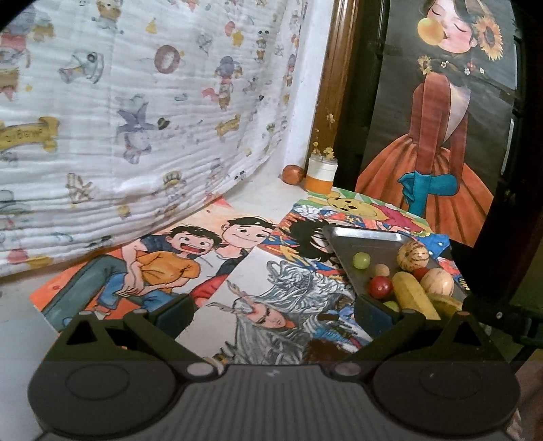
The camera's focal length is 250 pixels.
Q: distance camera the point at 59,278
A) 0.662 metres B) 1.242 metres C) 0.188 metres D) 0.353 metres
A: C) 0.188 metres
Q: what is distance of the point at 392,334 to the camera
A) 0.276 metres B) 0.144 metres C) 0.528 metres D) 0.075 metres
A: D) 0.075 metres
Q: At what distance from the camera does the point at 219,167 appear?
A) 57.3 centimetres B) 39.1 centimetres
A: B) 39.1 centimetres
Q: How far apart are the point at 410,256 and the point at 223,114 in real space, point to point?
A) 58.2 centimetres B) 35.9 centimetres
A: B) 35.9 centimetres
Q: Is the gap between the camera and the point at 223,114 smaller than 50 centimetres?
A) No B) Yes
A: B) Yes
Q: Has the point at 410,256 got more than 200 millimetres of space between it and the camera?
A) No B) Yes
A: B) Yes
